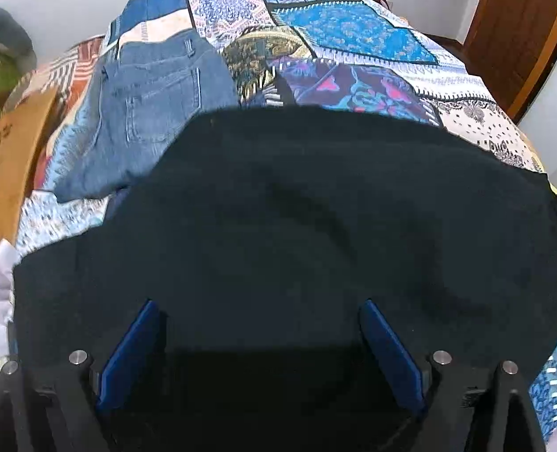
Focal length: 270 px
How far does pixel <29, 246> lie from the point of view of this shot?
Approximately 19.2 centimetres.

Estimate the distance from the camera to pixel <122, 153>.
Approximately 27.6 centimetres.

What distance separates pixel <239, 138> from the camera?
Approximately 16.8 centimetres.

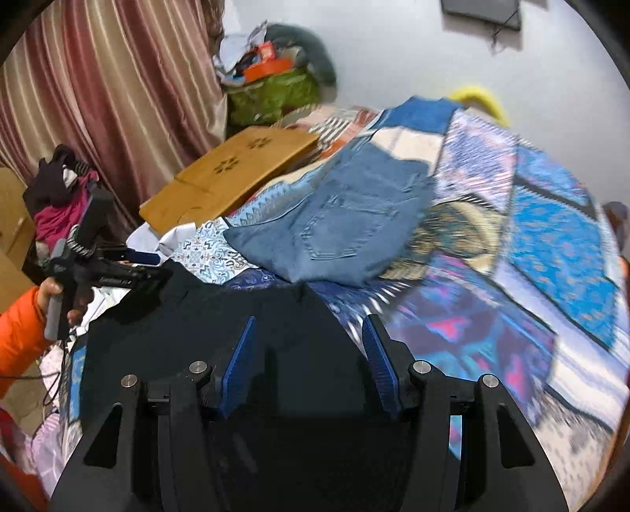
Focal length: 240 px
How far does pixel <235, 99> lie from the point of view of this shot?
Approximately 126.6 centimetres.

Estimate the distance from the camera to pixel <395, 100>.
Approximately 114.2 centimetres.

What distance separates pixel <140, 340> from the camera?
Approximately 21.0 centimetres.

